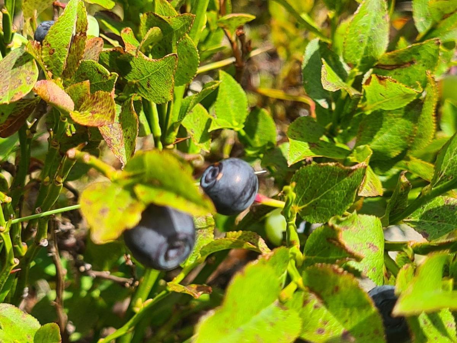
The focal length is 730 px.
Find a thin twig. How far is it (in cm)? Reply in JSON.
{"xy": [236, 55], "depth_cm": 13.6}
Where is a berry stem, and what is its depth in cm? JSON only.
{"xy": [45, 214], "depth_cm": 9.2}
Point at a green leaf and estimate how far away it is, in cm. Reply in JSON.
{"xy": [166, 182], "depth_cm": 6.9}
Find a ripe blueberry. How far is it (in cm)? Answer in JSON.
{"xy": [161, 237], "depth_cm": 8.0}
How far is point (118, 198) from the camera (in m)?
0.072
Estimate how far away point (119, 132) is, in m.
0.087
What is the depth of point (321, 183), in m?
0.093
